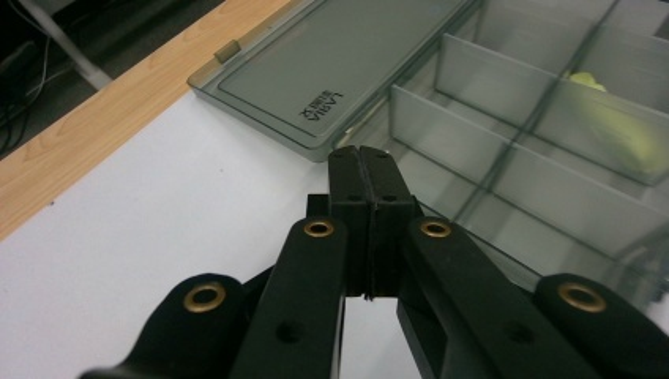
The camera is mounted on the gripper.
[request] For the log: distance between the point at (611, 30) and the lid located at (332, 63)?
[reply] Approx. 16.0cm
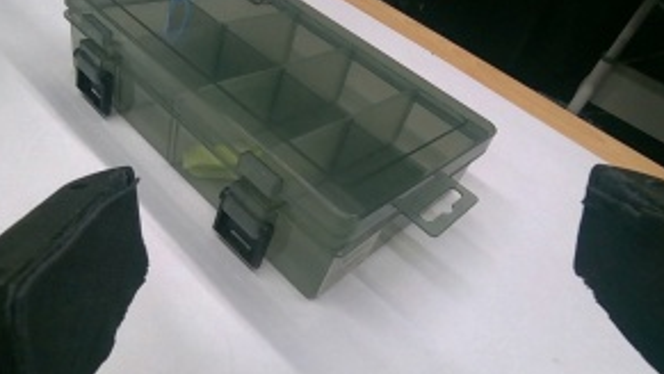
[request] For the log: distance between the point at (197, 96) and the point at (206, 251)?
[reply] Approx. 6.5cm
